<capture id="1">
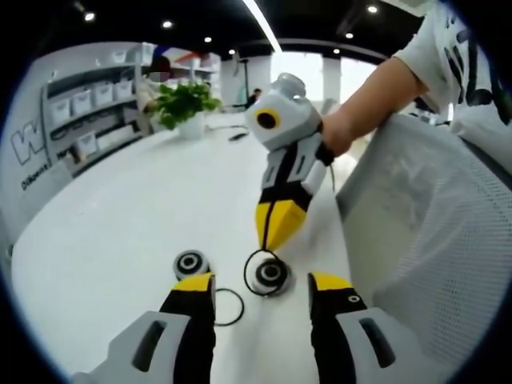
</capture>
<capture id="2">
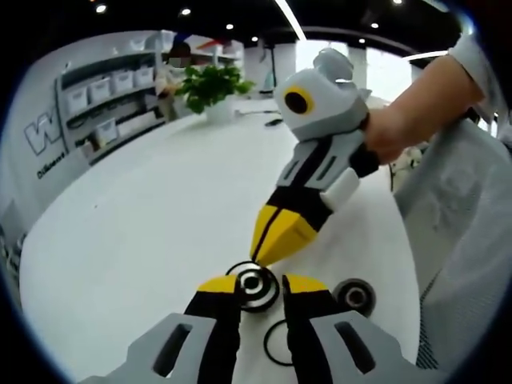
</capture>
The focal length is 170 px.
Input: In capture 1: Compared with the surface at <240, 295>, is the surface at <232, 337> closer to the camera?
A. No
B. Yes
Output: B. Yes
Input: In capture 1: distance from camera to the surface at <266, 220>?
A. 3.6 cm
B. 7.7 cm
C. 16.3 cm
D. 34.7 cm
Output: C. 16.3 cm
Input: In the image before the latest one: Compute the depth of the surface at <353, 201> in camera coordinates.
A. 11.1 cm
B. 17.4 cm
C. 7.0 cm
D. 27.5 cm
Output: D. 27.5 cm
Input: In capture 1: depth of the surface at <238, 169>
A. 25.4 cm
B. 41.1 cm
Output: B. 41.1 cm
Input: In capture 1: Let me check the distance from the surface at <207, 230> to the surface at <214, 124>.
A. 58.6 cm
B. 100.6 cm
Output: B. 100.6 cm
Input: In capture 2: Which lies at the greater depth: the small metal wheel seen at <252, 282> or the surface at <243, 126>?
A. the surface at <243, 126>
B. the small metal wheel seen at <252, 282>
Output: A. the surface at <243, 126>
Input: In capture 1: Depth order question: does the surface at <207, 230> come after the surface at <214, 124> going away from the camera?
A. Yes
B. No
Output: B. No
